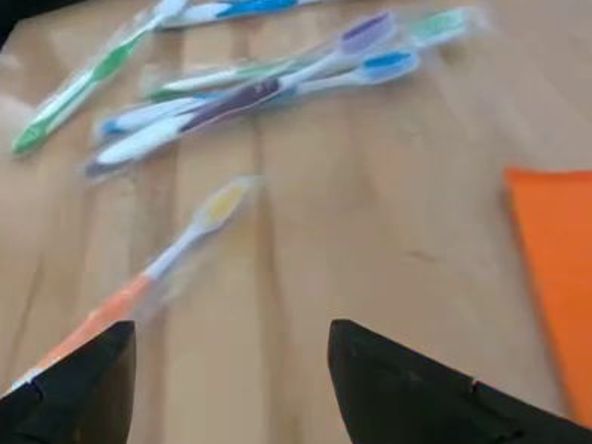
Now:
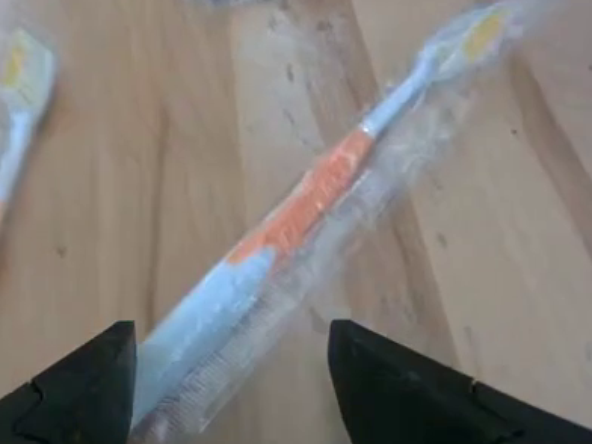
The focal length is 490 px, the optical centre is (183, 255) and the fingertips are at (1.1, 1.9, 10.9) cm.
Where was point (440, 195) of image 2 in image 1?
[184, 318]
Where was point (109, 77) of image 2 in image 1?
[12, 243]
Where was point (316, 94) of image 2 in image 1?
[133, 246]
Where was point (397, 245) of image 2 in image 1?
[153, 354]
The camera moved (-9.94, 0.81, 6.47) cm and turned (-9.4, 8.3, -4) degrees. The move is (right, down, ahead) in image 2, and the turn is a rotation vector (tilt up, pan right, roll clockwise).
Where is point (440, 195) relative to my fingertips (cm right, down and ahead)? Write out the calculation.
Same point in image 1: (184, 318)
Lens distortion: small
With the camera's turn undone = (184, 318) rotated by (9.4, -8.3, 4) degrees = (111, 235)
Parallax in x = 111 - 440 = -329 px
Pixels from centre = 111 - 183 = -72 px
Depth = (focal length * move right - pixels from centre * move ahead) / parallax = (490 * (-9.94) - (-72) * 6.47) / (-329) = (-4870.6 - (-465.84)) / (-329) = -4404.76 / (-329) = 13.4 cm
Right of the camera = (x - centre x) * depth / focal length = (440 - 183) * 13.4 / 490 = 7.0 cm
Down from the camera = (y - centre y) * depth / focal length = (195 - 255) * 13.4 / 490 = -1.6 cm
Offset = (right, down, depth) - fingertips = (7.0, -1.6, 13.4) - (1.1, 1.9, 10.9) = (5.9, -3.5, 2.5) cm
Between the fingers? no
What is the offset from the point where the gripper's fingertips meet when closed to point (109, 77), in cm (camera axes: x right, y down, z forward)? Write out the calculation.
Same point in image 1: (12, 243)
Lens distortion: small
With the camera's turn undone = (12, 243) rotated by (9.4, -8.3, 4) degrees = (-73, 142)
Parallax in x = -73 - 109 = -182 px
Pixels from centre = -73 - 183 = -256 px
Depth = (focal length * move right - pixels from centre * move ahead) / parallax = (490 * (-9.94) - (-256) * 6.47) / (-182) = (-4870.6 - (-1656.32)) / (-182) = -3214.28 / (-182) = 17.7 cm
Right of the camera = (x - centre x) * depth / focal length = (109 - 183) * 17.7 / 490 = -2.7 cm
Down from the camera = (y - centre y) * depth / focal length = (77 - 255) * 17.7 / 490 = -6.4 cm
Offset = (right, down, depth) - fingertips = (-2.7, -6.4, 17.7) - (1.1, 1.9, 10.9) = (-3.8, -8.3, 6.8) cm
Between the fingers? no
